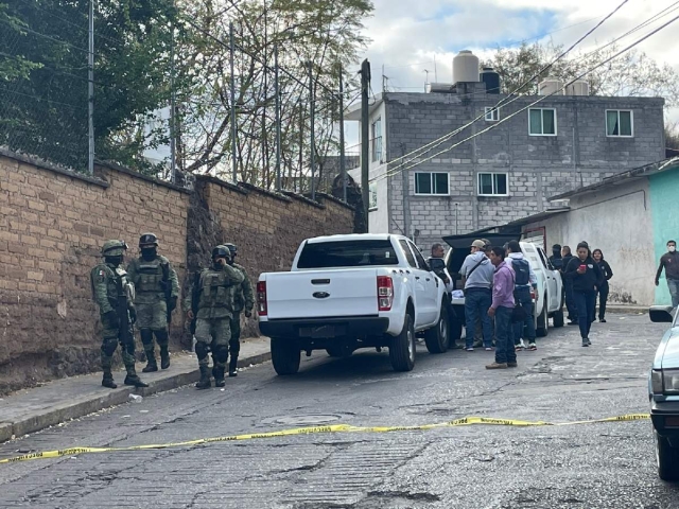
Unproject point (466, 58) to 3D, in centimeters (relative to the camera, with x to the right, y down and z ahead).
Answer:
(548, -845, 4269)

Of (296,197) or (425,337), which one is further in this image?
(296,197)

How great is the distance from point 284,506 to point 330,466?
1.12 m

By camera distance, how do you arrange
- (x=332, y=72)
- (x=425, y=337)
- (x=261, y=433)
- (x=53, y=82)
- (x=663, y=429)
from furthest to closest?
(x=332, y=72), (x=425, y=337), (x=53, y=82), (x=261, y=433), (x=663, y=429)

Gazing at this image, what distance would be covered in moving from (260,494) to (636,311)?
22932 mm

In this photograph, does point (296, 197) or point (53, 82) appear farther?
point (296, 197)

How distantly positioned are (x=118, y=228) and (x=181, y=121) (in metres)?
3.07

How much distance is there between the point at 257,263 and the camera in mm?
20328

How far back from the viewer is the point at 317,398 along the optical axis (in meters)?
10.8

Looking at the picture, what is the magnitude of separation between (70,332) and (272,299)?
2626mm

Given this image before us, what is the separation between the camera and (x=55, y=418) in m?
9.75

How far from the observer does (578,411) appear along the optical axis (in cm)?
881

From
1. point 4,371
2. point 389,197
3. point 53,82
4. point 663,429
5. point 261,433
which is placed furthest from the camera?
point 389,197

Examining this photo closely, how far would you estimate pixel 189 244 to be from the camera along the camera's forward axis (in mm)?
16906

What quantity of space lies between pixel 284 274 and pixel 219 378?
5.10 ft

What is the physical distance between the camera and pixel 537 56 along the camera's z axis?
49625mm

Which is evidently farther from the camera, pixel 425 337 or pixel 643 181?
pixel 643 181

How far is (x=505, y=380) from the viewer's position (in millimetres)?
11648

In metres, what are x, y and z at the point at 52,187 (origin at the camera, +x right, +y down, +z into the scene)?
(-3.62, -0.85, 12.46)

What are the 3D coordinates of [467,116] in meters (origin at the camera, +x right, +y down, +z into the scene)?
(5.39, -5.84, 41.69)

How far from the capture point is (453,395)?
10469 mm

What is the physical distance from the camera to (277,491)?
20.3 feet

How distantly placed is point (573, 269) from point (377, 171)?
26.8 m
